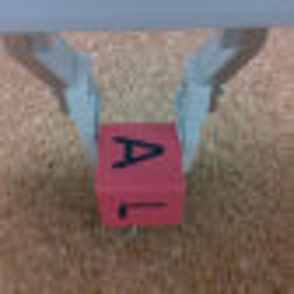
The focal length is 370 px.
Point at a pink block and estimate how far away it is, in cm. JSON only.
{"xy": [141, 176], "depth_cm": 15.4}
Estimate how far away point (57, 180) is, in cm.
18.7
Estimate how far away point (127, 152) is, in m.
0.16
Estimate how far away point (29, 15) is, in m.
0.08
